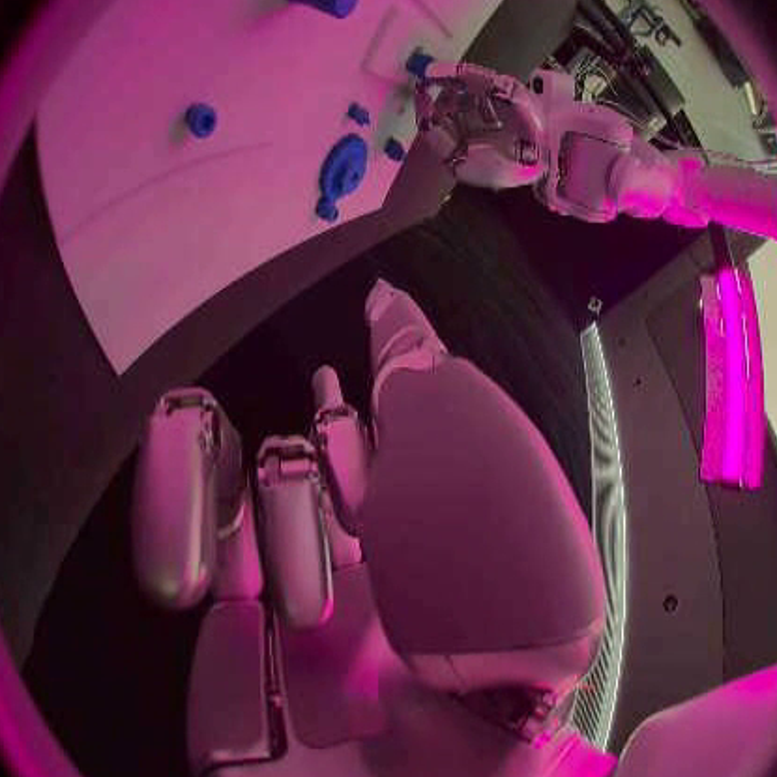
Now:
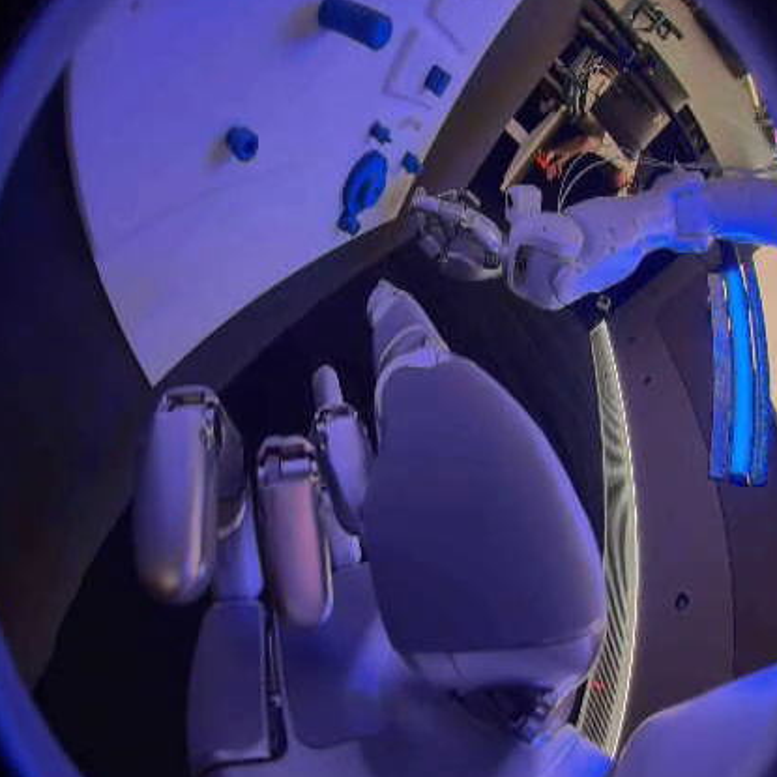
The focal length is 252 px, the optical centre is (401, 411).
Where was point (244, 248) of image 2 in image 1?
[212, 230]
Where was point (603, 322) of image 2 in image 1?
[594, 325]
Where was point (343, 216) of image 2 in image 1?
[321, 202]
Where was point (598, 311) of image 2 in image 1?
[589, 313]
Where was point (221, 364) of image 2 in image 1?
[194, 352]
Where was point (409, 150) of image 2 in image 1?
[392, 135]
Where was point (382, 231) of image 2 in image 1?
[366, 220]
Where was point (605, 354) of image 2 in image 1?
[596, 357]
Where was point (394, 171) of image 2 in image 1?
[375, 156]
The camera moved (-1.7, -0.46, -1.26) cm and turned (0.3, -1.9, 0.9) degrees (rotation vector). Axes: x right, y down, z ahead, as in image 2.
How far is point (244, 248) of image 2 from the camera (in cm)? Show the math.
Match in image 1: (212, 230)
Lens distortion: too large to triangulate
Depth by eye: about 15.3 cm
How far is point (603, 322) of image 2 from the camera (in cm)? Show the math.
Match in image 1: (594, 325)
Lens distortion: too large to triangulate
Depth by eye: about 203.9 cm
